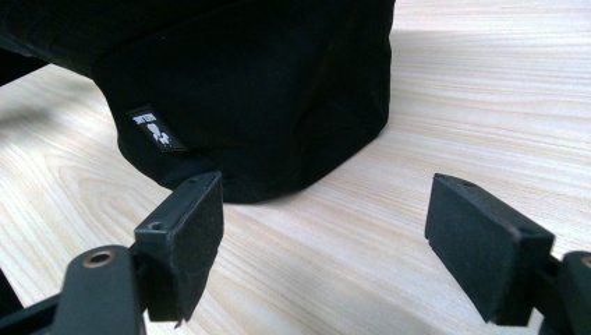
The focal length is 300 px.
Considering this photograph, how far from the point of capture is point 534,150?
0.537 feet

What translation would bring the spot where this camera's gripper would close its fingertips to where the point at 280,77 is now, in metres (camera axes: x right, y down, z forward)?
(-0.015, -0.047, 0.023)

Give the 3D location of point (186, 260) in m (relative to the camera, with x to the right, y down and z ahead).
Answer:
(-0.025, 0.021, 0.070)

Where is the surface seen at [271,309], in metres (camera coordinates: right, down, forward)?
(-0.011, 0.063, 0.133)

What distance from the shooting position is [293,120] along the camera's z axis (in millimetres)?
146

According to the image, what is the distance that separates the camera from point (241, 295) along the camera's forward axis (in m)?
0.142

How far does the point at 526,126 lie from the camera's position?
0.178m

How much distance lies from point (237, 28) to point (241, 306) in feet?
0.400

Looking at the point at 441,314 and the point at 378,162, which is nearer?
the point at 441,314

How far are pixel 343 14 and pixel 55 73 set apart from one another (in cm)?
58.8

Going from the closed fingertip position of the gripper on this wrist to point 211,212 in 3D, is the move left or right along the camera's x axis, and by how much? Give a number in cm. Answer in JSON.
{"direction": "left", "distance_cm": 3.2}

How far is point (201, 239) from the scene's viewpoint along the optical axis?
0.257 feet

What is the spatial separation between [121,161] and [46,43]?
0.394 feet

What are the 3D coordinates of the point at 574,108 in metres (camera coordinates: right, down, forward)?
(0.167, -0.035, 0.180)

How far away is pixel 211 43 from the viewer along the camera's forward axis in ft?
0.429

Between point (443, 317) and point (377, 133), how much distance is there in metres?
0.116

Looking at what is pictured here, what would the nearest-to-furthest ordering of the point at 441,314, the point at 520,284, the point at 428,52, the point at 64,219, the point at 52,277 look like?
the point at 520,284 < the point at 441,314 < the point at 52,277 < the point at 64,219 < the point at 428,52

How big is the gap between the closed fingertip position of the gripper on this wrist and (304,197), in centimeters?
6.6

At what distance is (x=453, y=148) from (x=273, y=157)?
0.107 meters

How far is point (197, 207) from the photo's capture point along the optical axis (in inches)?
2.98

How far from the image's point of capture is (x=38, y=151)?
12.09 inches

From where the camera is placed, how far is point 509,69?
0.224 m

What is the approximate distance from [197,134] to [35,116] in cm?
36.2

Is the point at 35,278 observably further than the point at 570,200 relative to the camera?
Yes

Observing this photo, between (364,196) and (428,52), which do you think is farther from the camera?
(428,52)

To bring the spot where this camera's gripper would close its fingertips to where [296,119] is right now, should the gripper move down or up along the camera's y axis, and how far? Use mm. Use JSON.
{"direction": "up", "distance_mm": 30}

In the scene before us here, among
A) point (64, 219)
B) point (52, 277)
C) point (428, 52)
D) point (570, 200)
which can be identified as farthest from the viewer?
point (428, 52)
